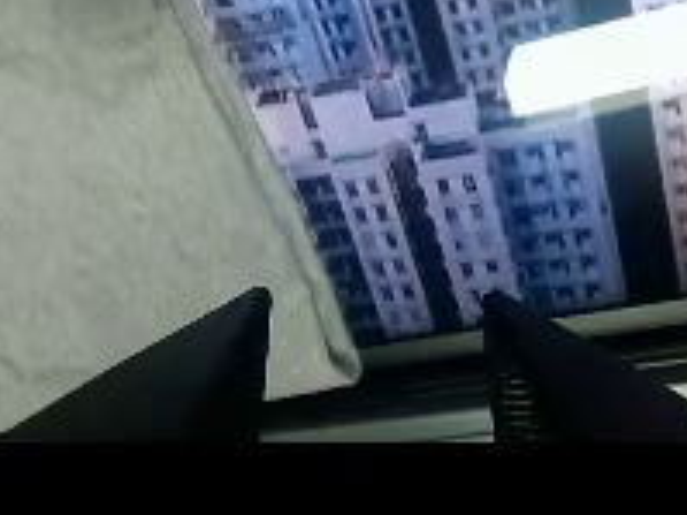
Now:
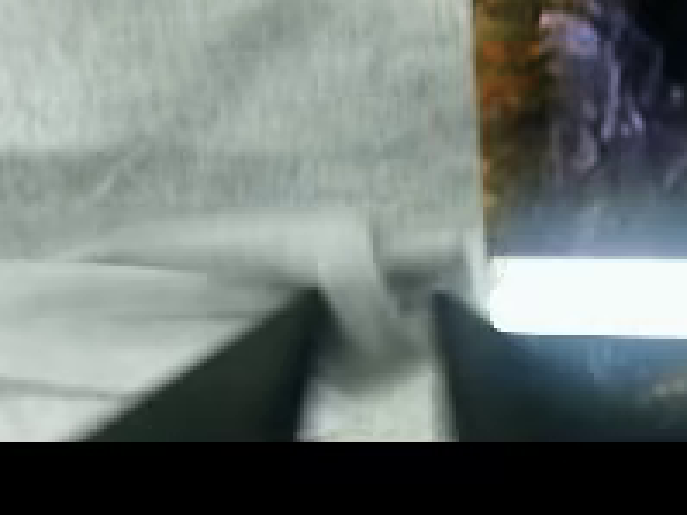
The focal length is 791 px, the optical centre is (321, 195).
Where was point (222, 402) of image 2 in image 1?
on the gripper
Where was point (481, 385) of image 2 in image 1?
on the gripper
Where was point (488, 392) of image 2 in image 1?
on the gripper
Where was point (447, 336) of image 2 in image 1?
on the gripper
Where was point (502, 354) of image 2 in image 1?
on the gripper
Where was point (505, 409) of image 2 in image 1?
on the gripper
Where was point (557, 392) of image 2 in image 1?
on the gripper
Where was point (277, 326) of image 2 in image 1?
on the gripper
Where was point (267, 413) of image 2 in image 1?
on the gripper
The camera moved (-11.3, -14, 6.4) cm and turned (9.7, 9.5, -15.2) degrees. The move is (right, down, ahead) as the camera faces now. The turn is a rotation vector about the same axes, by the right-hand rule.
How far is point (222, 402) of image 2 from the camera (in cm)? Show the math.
Match in image 1: it moves with the camera, so can't triangulate
Depth ≈ 10.9 cm
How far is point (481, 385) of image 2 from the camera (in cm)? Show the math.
Match in image 1: it moves with the camera, so can't triangulate
Depth ≈ 12.3 cm
